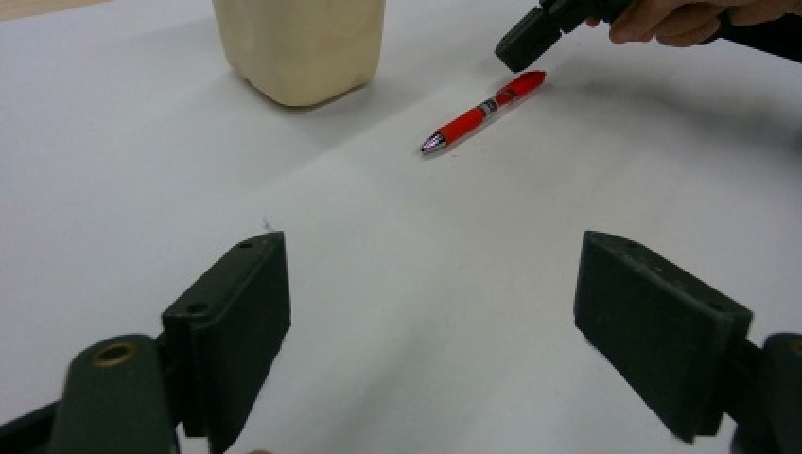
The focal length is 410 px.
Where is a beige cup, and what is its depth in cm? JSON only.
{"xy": [301, 44], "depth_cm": 22.4}
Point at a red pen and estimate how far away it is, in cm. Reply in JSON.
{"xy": [530, 80], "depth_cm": 30.5}
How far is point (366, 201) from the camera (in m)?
0.217
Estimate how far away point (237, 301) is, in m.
0.070
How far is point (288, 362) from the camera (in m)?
0.156
